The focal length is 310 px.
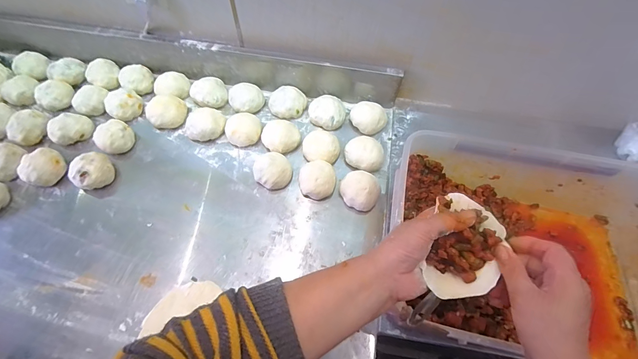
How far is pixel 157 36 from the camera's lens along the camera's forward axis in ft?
2.226

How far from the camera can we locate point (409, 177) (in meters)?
0.530

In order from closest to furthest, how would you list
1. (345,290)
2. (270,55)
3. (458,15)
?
(345,290), (458,15), (270,55)

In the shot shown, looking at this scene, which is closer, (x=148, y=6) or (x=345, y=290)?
(x=345, y=290)

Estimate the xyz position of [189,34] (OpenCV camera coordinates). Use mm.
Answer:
(-282, -317, 687)

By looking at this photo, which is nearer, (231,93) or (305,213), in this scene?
(305,213)

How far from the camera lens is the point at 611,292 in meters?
0.522

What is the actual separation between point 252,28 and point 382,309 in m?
0.586

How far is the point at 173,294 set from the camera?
516mm

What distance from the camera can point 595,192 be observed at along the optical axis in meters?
0.537

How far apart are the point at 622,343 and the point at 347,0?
0.715 meters

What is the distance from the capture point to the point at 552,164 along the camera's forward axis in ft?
1.650

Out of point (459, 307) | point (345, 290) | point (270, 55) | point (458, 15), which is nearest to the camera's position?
point (345, 290)

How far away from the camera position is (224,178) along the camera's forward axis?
625 mm

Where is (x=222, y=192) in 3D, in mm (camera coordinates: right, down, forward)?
(-188, 26, 611)

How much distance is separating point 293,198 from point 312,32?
331mm

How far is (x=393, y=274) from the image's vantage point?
30.3cm

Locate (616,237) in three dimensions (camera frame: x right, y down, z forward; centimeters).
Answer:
(53.6, 10.5, 56.7)

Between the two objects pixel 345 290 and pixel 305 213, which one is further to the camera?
pixel 305 213

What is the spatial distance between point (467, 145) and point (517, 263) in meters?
0.243

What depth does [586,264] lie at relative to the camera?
21.28 inches

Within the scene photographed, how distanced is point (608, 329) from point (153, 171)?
0.832 metres

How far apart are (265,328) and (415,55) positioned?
1.942 ft
